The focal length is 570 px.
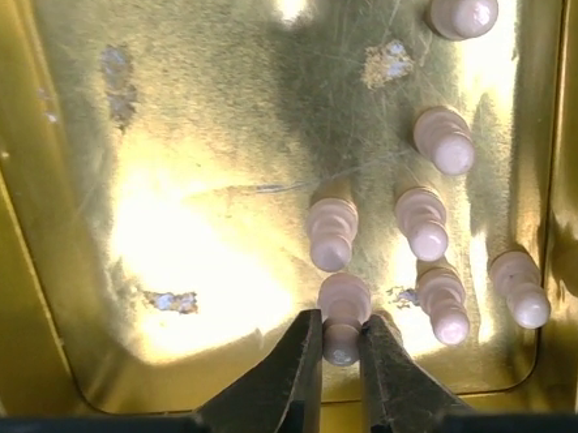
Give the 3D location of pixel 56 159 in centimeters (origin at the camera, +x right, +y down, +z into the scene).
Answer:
(-7.0, -1.7, 18.2)

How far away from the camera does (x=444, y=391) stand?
86mm

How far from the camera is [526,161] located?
0.168 metres

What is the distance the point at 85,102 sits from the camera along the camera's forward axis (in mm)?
175

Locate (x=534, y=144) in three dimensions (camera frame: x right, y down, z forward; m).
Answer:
(0.074, -0.022, 0.166)

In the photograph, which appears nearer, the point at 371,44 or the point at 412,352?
the point at 371,44

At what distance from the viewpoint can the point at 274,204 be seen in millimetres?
181

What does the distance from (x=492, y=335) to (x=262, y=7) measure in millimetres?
130

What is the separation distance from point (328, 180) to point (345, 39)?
0.136 ft

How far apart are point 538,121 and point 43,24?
0.470 feet

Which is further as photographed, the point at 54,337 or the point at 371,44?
the point at 54,337

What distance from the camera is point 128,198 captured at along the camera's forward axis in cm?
18.5

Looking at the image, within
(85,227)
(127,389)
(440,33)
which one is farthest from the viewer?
(127,389)

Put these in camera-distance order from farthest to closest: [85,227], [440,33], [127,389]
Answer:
1. [127,389]
2. [85,227]
3. [440,33]

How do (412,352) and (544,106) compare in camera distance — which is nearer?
(544,106)

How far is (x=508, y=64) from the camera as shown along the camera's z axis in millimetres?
159

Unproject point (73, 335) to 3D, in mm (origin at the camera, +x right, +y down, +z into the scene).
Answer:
(-75, 43, 206)

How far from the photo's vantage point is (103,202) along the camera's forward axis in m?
0.186

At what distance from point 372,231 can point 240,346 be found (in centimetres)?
6.4

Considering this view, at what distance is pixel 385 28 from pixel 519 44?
0.038 m

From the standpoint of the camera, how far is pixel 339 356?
0.449 ft

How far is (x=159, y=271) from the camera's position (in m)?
0.194

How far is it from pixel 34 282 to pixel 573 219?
0.171m
